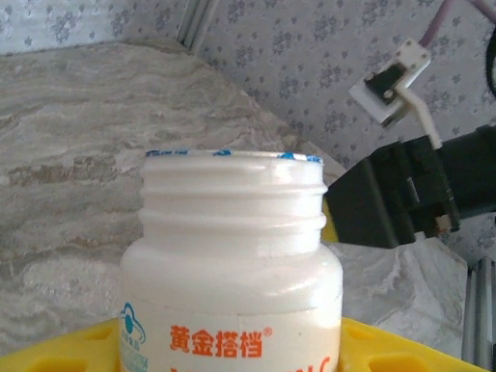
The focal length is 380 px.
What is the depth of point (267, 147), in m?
0.629
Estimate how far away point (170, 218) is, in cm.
6.5
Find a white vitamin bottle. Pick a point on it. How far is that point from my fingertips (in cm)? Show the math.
Where the fingertips would meet: pixel (225, 338), depth ~ 9.3 cm
White vitamin bottle: pixel (230, 283), depth ~ 6.0 cm
Forward = object depth - fingertip depth = 6.0 - 9.3 = -3.3 cm
Right of the fingertips ~ 0.0 cm
Down from the fingertips ~ -2.1 cm
Total distance = sqrt(forward**2 + right**2 + down**2) = sqrt((-3.3)**2 + 0.0**2 + (-2.1)**2) = 3.9 cm
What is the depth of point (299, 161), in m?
0.067
